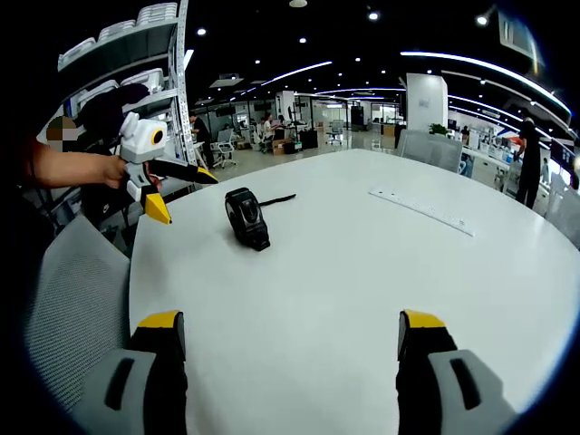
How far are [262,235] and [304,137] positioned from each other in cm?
514.1

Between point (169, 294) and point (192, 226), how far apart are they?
0.205 meters

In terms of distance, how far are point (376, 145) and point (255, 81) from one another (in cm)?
422.7

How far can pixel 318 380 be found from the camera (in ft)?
0.440

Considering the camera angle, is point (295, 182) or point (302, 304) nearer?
point (302, 304)

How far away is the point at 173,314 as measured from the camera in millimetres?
85

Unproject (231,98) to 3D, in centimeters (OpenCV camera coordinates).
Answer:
(-207.5, -424.2, 521.2)

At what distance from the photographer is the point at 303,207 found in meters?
0.426

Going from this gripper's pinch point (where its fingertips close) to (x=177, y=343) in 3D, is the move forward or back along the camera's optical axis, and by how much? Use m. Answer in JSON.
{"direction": "back", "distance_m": 0.058}

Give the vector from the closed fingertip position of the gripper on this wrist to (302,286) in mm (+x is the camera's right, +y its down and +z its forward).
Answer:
(8, 19, 114)

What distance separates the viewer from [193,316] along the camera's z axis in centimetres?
20.0

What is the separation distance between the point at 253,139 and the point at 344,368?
19.982ft

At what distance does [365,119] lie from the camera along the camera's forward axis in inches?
207.84

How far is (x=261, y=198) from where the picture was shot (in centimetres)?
49.6

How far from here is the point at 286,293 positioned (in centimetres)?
23.2

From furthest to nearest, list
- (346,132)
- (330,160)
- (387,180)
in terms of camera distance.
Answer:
1. (346,132)
2. (330,160)
3. (387,180)

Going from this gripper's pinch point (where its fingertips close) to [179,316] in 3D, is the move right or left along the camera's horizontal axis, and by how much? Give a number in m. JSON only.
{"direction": "left", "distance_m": 0.071}

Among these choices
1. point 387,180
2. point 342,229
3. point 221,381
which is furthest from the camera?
point 387,180

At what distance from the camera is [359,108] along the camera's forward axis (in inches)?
200.76

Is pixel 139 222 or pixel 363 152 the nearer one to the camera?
pixel 139 222

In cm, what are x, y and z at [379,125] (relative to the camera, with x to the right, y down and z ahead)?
(263.4, -302.5, 489.4)

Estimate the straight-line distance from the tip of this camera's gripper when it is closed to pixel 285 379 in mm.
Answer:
86

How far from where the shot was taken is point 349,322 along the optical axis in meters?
0.187

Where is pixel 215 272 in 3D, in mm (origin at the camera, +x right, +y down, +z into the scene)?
(-120, 74, 271)

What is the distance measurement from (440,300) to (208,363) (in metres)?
0.288

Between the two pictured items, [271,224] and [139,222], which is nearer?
[271,224]

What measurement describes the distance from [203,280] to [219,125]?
658.8 cm
